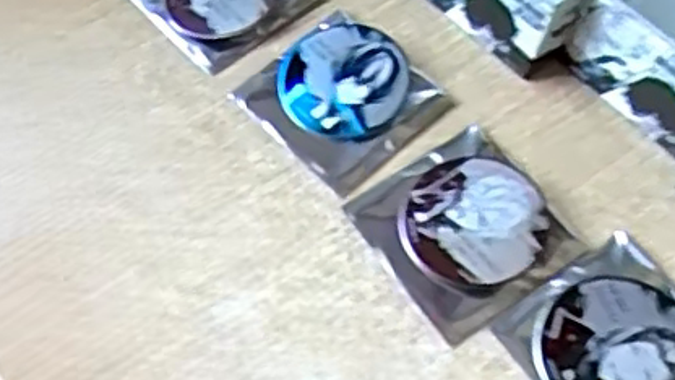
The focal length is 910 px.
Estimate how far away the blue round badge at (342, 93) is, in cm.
39.5
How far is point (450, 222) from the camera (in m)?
0.353
